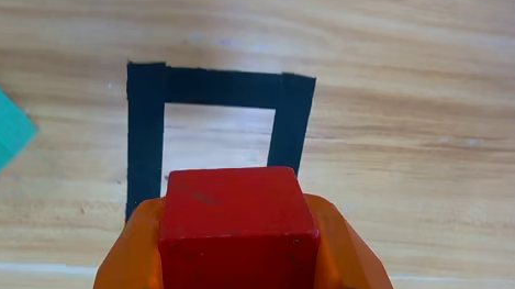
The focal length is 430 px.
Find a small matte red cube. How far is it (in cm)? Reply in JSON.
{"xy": [239, 230], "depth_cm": 10.8}
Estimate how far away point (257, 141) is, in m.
0.25
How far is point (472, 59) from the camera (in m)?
0.24
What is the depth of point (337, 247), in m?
0.11
